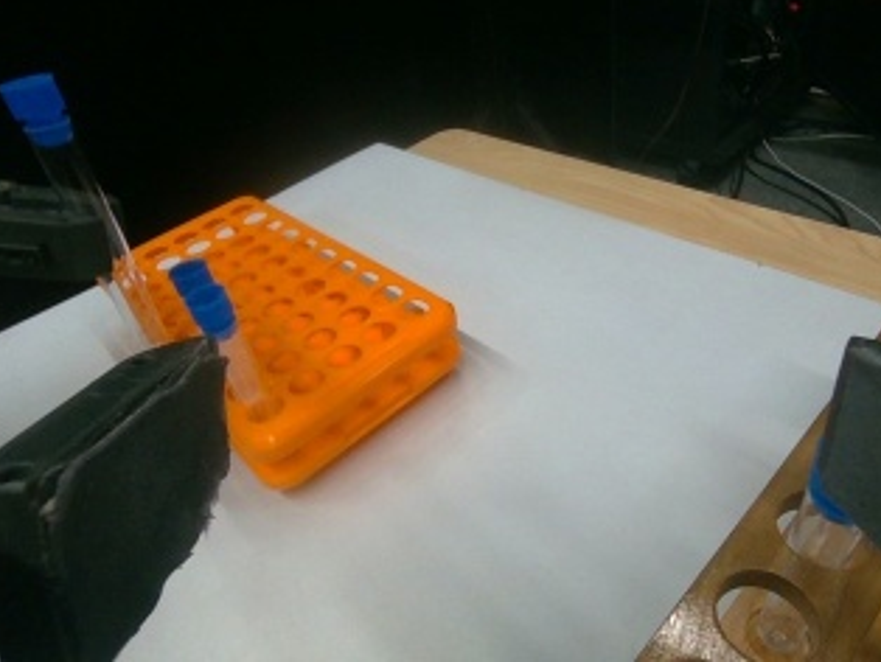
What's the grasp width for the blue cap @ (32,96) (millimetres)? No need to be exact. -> 14 mm wide.
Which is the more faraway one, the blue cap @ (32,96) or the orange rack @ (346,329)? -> Farther: the orange rack
